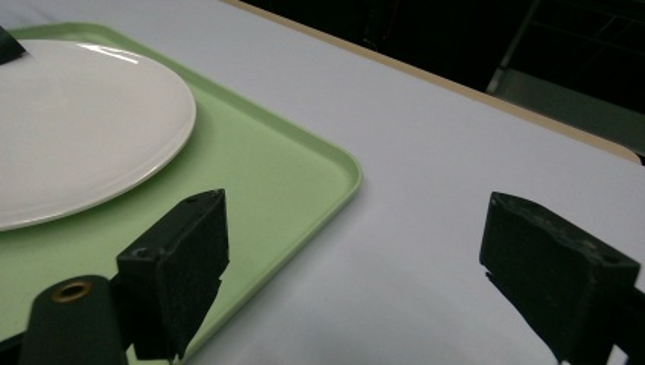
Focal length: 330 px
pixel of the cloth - cloth not found
